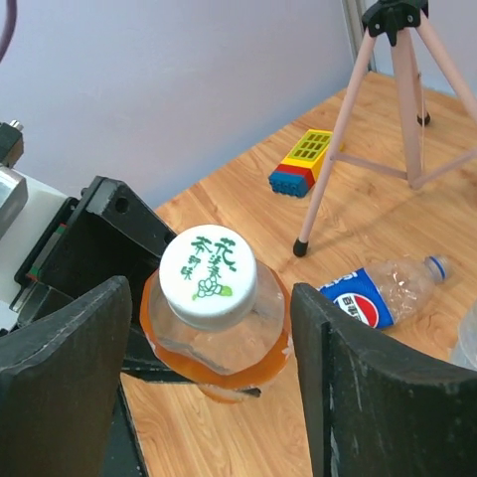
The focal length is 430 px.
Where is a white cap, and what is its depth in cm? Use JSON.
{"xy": [208, 262], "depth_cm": 12.6}
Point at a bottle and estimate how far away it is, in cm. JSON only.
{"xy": [214, 307], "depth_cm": 12.1}
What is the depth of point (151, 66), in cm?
73.9
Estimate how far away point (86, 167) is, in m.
0.779
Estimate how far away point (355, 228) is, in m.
0.616
